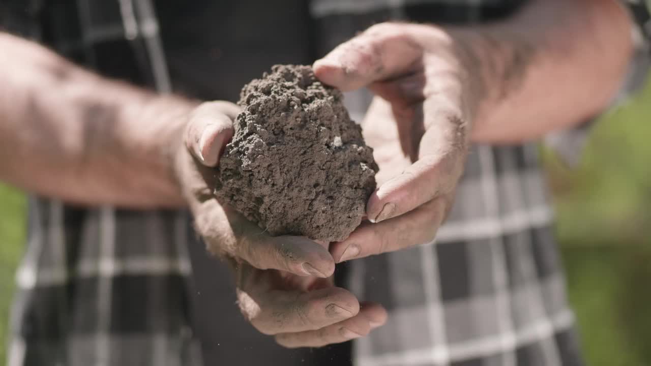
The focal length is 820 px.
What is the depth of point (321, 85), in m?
0.477
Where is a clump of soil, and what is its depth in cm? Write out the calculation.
Position in the image: (296, 159)
Endpoints: (266, 73), (326, 240)
Size in the image = √((326 - 266)² + (240 - 73)²) = 177 px
Actual size ≈ 10.0 cm
Depth = focal length × actual size / size in the image = 820 × 10.0 / 177 = 46.3 cm
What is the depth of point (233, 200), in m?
0.465
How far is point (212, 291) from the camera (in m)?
0.461
